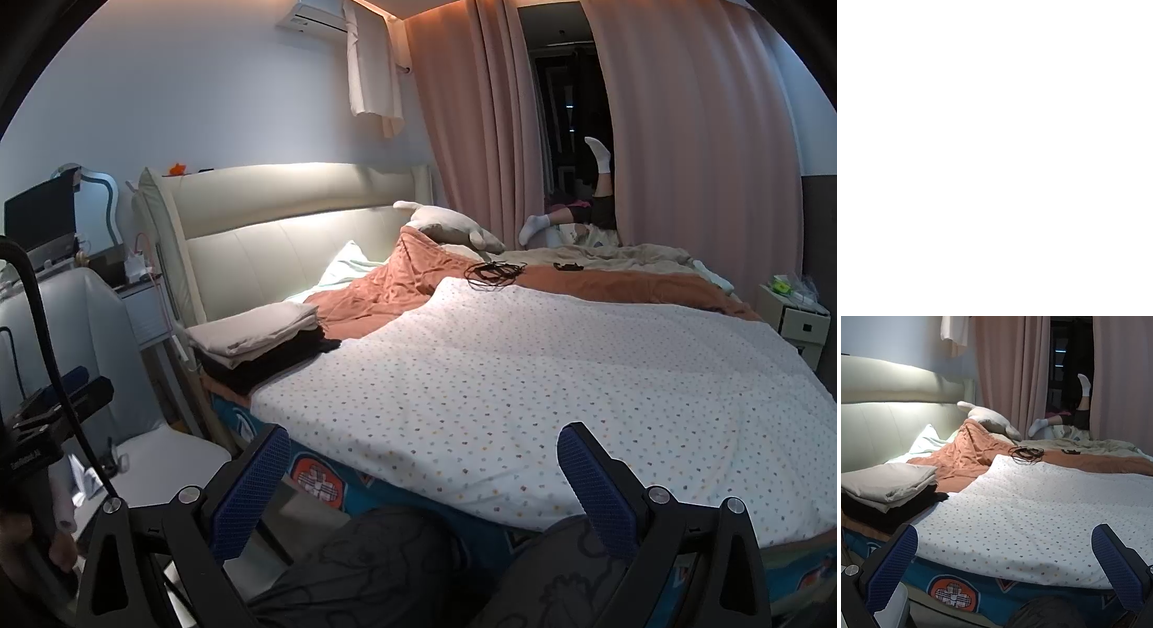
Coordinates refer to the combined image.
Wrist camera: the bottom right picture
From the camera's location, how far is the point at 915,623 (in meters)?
0.59

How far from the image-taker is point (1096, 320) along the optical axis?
148.4 cm

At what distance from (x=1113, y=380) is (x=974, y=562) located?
6.454ft

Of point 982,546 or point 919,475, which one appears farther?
point 919,475

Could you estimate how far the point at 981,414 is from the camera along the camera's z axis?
4.683 ft

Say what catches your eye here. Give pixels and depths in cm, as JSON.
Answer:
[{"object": "headboard", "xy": [888, 397], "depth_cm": 104.6}, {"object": "white dotted cover", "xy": [1053, 513], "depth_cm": 66.8}]

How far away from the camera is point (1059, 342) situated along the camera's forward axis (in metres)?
2.43

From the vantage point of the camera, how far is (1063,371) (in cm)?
230.1

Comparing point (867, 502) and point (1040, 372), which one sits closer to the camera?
point (867, 502)

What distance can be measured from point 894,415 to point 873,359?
0.37 meters

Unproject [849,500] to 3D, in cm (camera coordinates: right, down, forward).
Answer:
(-43.7, 8.8, 49.9)

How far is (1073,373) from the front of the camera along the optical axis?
2.09 metres

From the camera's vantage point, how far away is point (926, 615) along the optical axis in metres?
0.65

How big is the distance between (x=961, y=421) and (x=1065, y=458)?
1.06 m

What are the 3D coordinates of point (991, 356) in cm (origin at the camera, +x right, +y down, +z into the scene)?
(-6.4, -119.4, 191.5)

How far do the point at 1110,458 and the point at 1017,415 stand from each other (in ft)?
3.60

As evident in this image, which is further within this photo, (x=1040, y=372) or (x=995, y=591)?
(x=1040, y=372)

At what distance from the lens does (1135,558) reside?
75mm
